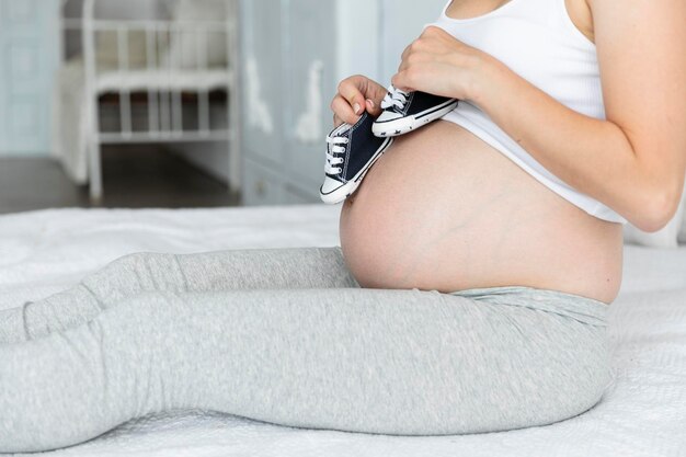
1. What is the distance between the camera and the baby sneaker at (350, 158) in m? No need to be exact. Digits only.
1.6
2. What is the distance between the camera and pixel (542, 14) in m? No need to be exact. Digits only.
1.5
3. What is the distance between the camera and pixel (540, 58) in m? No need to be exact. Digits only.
1.5
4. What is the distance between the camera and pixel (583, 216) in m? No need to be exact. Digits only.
1.5
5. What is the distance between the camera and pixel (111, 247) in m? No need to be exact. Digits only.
2.1
